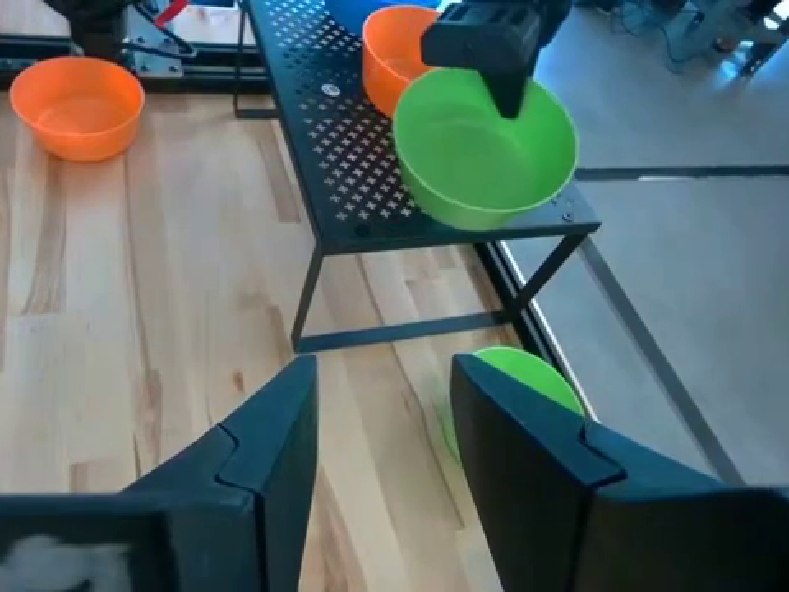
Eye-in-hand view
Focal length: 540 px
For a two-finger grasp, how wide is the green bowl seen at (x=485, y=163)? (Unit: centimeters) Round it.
12 centimeters
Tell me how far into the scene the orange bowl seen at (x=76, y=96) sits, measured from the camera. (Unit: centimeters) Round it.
56 centimeters
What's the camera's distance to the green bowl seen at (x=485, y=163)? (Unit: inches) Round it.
15 inches
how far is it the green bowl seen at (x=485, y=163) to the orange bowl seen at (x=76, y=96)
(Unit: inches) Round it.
17 inches
